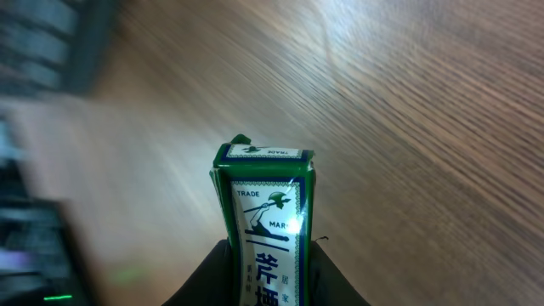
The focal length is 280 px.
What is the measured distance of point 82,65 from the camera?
322 mm

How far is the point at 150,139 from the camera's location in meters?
0.28

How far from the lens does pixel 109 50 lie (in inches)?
12.80

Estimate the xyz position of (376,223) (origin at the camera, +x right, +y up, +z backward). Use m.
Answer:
(0.059, -0.039, -0.152)

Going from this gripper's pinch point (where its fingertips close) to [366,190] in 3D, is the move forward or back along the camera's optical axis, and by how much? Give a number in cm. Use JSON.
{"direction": "forward", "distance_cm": 6.1}

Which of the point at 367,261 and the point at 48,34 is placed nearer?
the point at 367,261

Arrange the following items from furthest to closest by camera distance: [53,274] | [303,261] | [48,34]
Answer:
1. [53,274]
2. [48,34]
3. [303,261]

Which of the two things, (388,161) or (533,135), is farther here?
(388,161)

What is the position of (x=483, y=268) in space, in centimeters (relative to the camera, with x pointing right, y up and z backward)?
(9.8, -5.3, -12.5)

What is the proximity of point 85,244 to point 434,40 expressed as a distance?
430 millimetres

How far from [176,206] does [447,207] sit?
8.22 inches

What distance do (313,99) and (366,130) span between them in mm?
40

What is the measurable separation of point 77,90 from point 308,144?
1.034 ft

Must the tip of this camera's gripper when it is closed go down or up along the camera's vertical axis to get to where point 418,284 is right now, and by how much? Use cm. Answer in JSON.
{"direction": "down", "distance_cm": 3.3}

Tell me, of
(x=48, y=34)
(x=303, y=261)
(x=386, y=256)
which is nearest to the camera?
(x=303, y=261)

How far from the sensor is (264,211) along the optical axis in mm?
76

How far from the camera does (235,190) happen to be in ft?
0.25

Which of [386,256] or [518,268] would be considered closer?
[518,268]

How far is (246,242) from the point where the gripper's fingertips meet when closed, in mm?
18

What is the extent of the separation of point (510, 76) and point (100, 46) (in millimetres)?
378

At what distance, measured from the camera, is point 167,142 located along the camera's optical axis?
0.26m

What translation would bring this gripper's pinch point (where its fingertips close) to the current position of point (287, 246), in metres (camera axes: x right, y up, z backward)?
(0.005, 0.009, 0.018)

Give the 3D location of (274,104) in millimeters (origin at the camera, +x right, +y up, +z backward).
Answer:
(4, 33, -192)

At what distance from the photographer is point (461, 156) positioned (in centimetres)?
13.1

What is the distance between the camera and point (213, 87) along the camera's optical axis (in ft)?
0.74

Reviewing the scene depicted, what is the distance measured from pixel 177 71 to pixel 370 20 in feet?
0.56

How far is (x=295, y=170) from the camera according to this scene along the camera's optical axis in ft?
0.23
